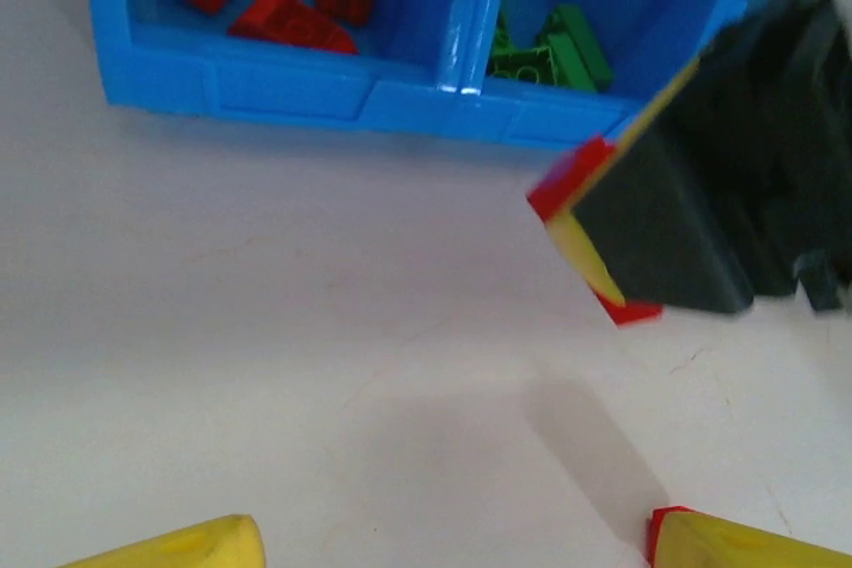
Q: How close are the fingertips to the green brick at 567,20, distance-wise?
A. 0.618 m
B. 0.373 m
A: B
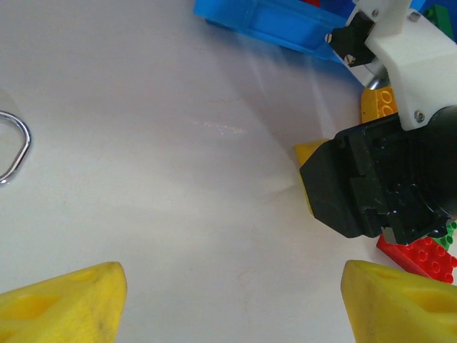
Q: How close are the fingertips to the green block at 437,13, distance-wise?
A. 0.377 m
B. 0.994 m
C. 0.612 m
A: A
